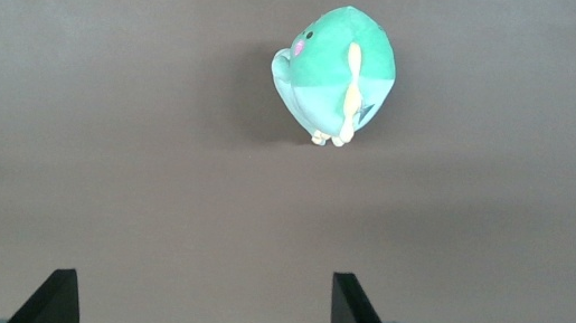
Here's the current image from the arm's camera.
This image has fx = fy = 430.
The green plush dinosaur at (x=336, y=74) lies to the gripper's right.
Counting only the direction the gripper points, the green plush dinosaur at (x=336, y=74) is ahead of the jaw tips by 0.249 m.
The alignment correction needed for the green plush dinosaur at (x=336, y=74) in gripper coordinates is 0.105 m right and 0.079 m up.
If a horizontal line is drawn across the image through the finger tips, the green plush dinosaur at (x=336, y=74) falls above it.
